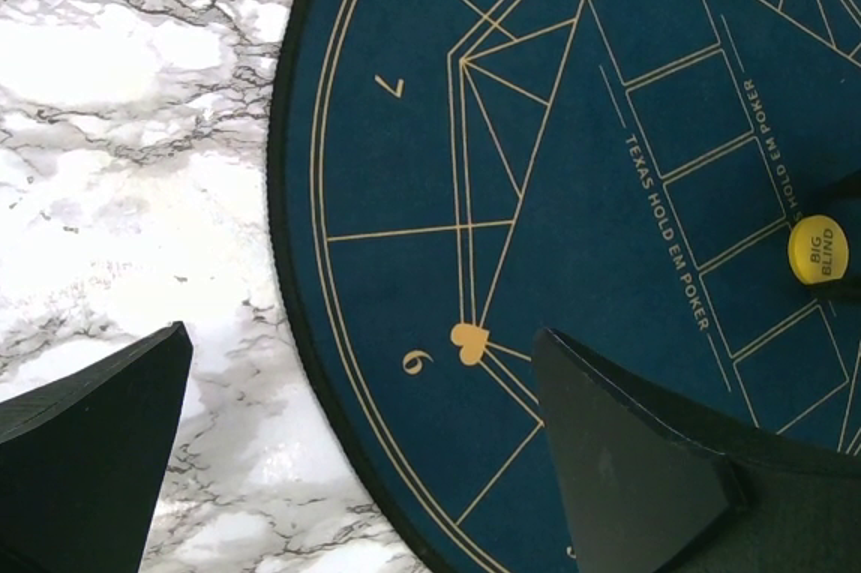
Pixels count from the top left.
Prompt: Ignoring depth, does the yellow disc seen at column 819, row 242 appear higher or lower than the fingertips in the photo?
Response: higher

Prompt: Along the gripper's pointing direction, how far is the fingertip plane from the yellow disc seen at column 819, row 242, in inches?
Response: 7.3 inches

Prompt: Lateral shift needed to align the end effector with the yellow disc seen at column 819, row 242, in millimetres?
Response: right by 303 millimetres

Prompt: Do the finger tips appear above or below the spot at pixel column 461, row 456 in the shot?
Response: above

